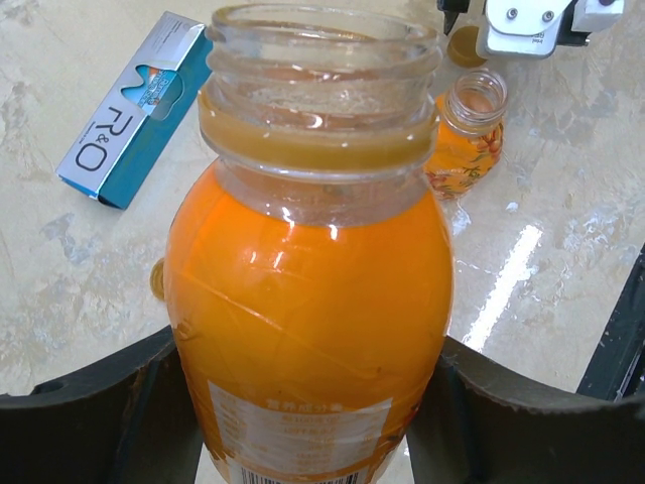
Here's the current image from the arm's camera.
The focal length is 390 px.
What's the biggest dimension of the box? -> 18.7 centimeters.
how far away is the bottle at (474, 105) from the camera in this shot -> 25.1 centimeters.
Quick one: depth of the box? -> 33.4 centimeters.
